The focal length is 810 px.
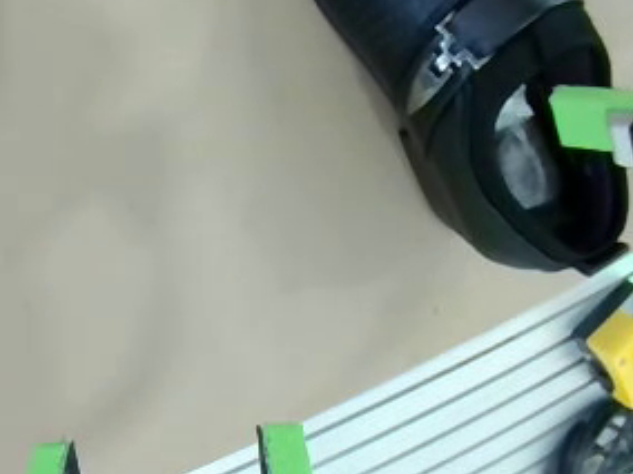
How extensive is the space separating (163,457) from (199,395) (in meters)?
0.04

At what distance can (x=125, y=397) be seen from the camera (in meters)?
0.38

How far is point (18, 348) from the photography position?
1.150 ft

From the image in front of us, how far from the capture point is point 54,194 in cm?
33.6

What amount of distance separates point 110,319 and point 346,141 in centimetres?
14.0

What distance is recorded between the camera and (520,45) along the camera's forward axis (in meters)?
0.30

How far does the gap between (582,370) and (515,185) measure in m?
0.43

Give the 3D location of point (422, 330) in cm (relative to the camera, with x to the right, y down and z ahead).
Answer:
(5.9, 5.1, 44.4)

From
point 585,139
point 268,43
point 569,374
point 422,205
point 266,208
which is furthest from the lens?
point 569,374

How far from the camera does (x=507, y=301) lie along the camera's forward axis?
18.24 inches

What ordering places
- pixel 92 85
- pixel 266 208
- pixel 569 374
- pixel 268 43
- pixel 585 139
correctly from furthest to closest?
pixel 569 374 → pixel 266 208 → pixel 268 43 → pixel 92 85 → pixel 585 139

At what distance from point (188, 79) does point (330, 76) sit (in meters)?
0.07

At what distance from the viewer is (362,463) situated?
0.64m

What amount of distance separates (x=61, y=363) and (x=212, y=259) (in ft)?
0.29

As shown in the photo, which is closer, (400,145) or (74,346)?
(74,346)

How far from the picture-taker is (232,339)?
0.40 metres

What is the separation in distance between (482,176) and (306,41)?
0.332ft

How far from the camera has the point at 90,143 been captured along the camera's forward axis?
0.34 metres

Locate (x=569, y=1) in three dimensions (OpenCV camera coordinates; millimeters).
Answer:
(103, -92, 304)

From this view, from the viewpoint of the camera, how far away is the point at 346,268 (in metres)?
0.41

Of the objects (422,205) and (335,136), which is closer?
(335,136)

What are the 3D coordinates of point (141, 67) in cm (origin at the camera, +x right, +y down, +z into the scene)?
(-7.3, -7.3, 33.5)
